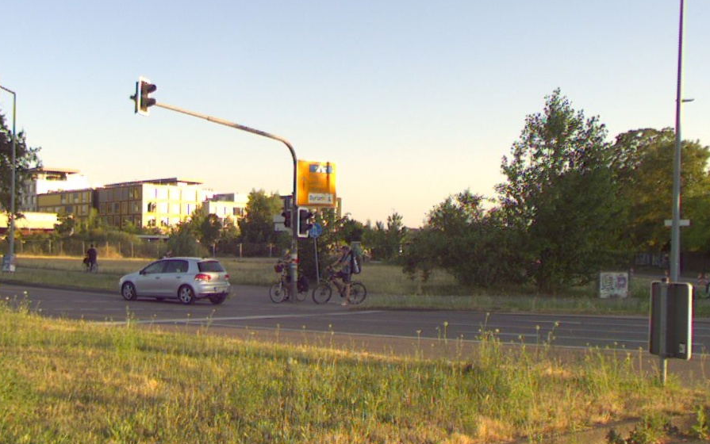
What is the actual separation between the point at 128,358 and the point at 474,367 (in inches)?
153

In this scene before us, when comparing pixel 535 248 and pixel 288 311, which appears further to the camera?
pixel 535 248

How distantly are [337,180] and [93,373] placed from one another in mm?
20137

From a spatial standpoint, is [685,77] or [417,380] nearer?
[417,380]

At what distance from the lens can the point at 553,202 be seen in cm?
3191

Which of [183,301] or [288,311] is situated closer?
[288,311]

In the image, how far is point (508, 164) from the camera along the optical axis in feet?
111

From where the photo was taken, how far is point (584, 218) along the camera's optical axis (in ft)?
105

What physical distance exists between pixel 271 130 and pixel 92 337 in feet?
52.2

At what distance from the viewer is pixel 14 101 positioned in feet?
128

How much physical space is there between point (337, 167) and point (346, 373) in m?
19.8

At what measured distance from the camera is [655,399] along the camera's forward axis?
25.7ft

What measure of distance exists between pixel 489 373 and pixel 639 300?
21.0 metres

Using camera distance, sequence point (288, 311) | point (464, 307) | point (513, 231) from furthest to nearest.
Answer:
point (513, 231), point (464, 307), point (288, 311)

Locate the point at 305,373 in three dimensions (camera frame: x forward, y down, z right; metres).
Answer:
(7.83, 1.44, -0.50)

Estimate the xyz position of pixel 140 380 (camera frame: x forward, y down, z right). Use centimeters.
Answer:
(746, 150, -209)

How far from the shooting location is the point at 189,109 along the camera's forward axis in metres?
22.8

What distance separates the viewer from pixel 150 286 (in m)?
25.2

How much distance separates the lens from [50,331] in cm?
1078

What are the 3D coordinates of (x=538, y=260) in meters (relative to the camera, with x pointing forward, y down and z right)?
(33.67, 1.51, 7.11)

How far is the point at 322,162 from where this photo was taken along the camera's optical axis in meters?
27.0

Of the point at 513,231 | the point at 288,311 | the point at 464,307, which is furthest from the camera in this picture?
the point at 513,231

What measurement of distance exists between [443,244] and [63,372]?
83.7ft
